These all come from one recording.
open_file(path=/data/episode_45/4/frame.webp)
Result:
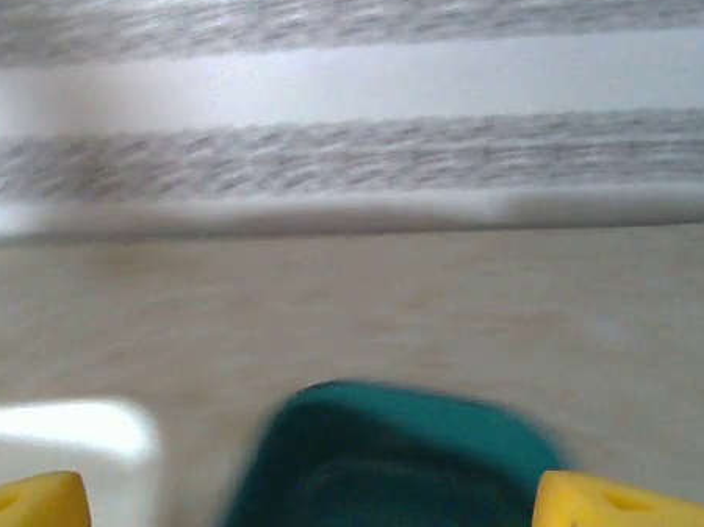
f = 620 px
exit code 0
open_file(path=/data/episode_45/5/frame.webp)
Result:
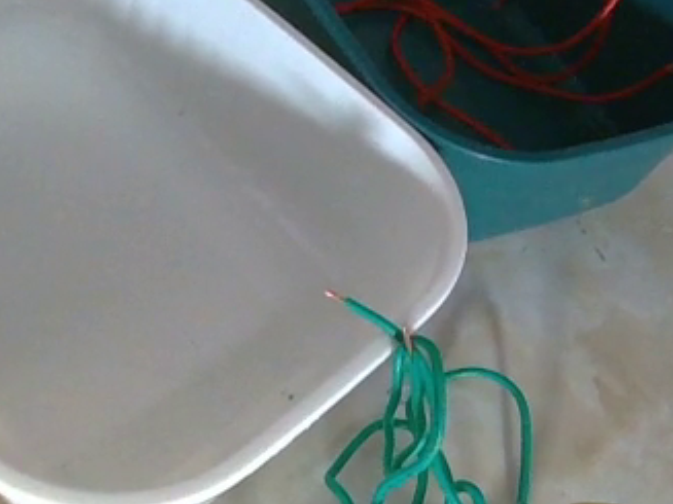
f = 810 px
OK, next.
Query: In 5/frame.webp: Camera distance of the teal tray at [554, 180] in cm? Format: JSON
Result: {"result_cm": 28}
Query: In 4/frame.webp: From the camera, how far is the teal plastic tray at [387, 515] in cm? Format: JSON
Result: {"result_cm": 35}
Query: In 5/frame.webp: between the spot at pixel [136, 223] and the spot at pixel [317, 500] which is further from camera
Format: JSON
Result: {"result": "spot at pixel [136, 223]"}
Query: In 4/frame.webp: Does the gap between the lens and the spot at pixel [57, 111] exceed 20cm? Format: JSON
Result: {"result": true}
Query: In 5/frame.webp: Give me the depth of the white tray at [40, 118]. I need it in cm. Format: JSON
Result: {"result_cm": 30}
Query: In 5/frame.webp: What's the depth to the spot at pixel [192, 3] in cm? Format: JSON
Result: {"result_cm": 29}
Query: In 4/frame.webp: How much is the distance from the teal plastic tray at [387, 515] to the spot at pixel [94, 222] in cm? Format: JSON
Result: {"result_cm": 40}
